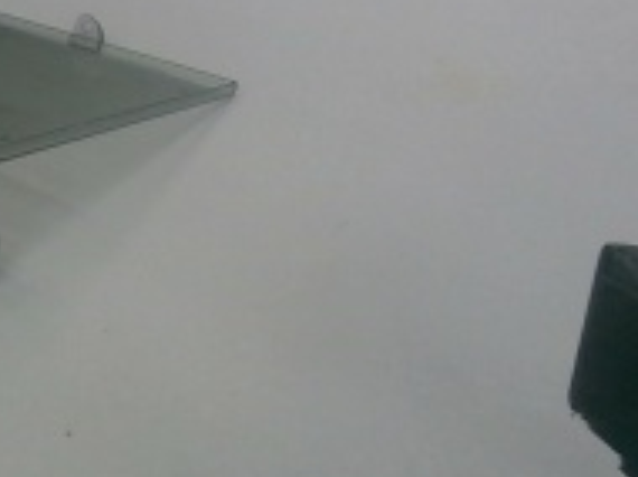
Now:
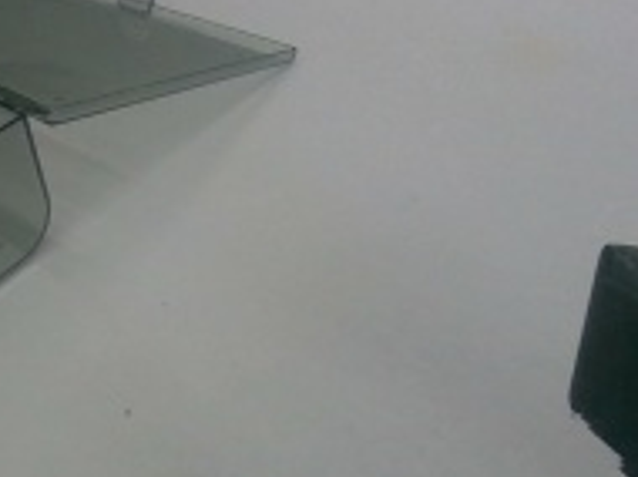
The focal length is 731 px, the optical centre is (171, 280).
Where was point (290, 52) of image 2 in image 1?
[231, 85]
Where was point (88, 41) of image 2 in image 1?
[40, 79]
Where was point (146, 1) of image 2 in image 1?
[95, 39]
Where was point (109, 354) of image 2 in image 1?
[53, 378]
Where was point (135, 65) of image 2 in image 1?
[85, 101]
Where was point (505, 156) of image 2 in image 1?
[429, 180]
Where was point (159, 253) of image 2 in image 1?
[103, 280]
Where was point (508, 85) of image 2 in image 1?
[434, 113]
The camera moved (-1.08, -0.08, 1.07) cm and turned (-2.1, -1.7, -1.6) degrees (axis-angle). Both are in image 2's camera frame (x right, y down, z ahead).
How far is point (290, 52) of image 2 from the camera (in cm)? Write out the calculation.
Same point in image 1: (231, 85)
Lens distortion: small
With the camera's turn undone = (231, 85) rotated by (2.1, 1.7, 1.6) degrees = (260, 57)
Shift in x = 260 - 290 = -30 px
Pixels from centre = 260 - 171 = 89 px
Depth = (focal length * move right - pixels from centre * move ahead) / shift = (731 * (-1.08) - 89 * 1.07) / (-30) = (-789.48 - 95.23) / (-30) = -884.71 / (-30) = 29.5 cm
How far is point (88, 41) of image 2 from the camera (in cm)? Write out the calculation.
Same point in image 1: (40, 79)
Lens distortion: small
With the camera's turn undone = (40, 79) rotated by (2.1, 1.7, 1.6) degrees = (67, 48)
Shift in x = 67 - 88 = -21 px
Pixels from centre = 67 - 171 = -104 px
Depth = (focal length * move right - pixels from centre * move ahead) / shift = (731 * (-1.08) - (-104) * 1.07) / (-21) = (-789.48 - (-111.28)) / (-21) = -678.2 / (-21) = 32.3 cm
